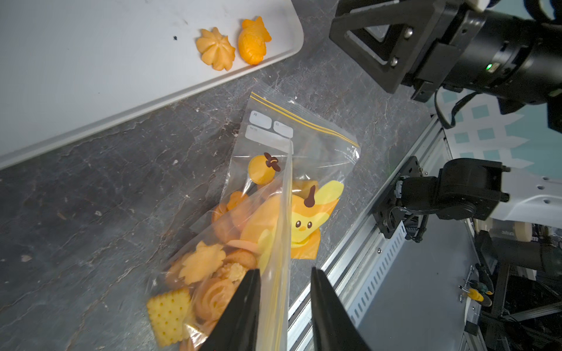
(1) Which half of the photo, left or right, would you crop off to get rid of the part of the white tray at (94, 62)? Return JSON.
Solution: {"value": "left"}
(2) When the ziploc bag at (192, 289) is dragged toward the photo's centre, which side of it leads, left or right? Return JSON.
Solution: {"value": "right"}
